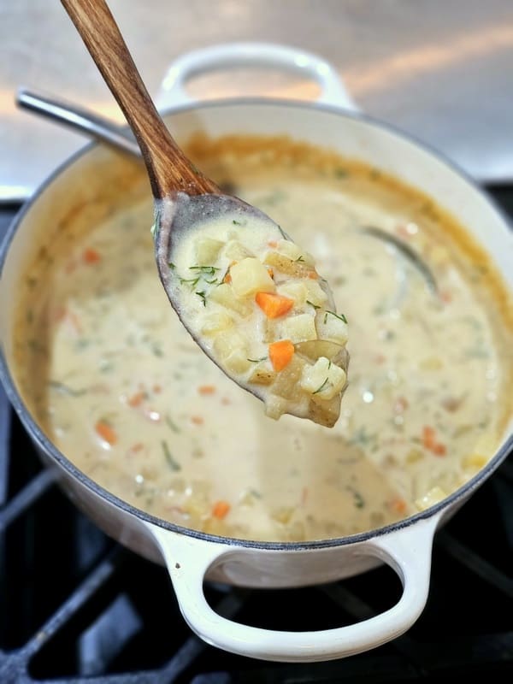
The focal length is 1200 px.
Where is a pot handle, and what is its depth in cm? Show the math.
Pixel: (300, 645)
Endpoints: (179, 601), (426, 593)
Apparent size = √((426 - 179)² + (601 - 593)²) = 247 px
Real size ≈ 12.0 cm
Depth = focal length × real size / apparent size = 1200 × 12.0 / 247 = 58.3 cm
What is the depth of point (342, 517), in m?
0.735
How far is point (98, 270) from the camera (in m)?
0.858
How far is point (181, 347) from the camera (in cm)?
81.3
